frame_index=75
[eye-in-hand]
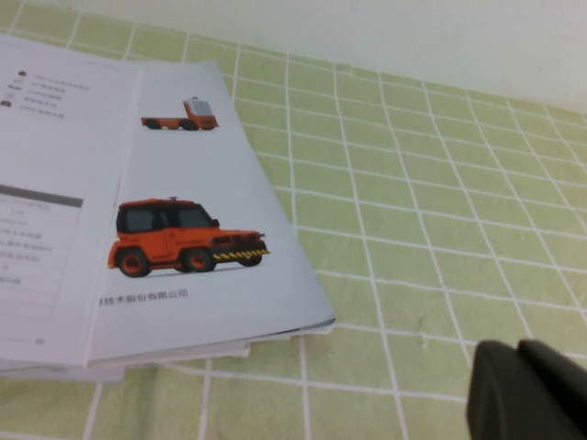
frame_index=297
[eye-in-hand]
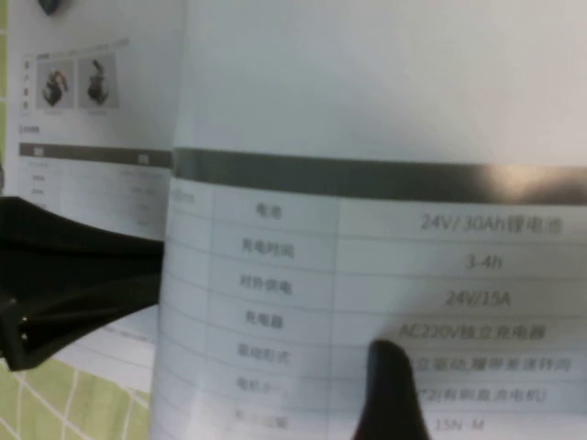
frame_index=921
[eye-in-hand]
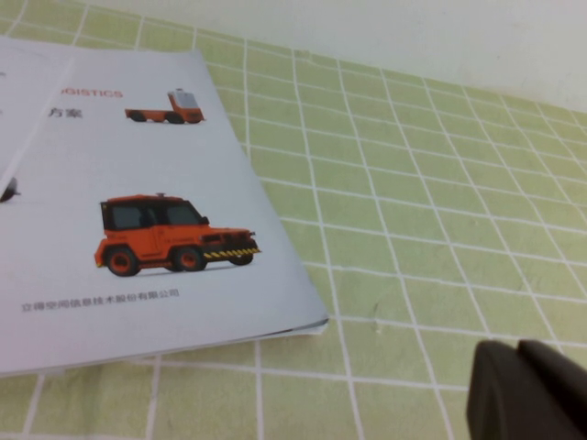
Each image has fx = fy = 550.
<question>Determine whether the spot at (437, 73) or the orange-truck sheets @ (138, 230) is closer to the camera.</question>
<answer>the orange-truck sheets @ (138, 230)</answer>
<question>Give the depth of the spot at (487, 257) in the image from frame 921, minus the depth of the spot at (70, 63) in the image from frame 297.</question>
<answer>4 inches</answer>
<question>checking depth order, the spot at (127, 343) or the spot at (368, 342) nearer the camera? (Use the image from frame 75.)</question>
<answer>the spot at (127, 343)</answer>
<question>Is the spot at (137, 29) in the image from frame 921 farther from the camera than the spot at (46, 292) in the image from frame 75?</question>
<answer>yes</answer>
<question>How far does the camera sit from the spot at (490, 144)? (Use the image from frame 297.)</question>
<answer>5 inches</answer>
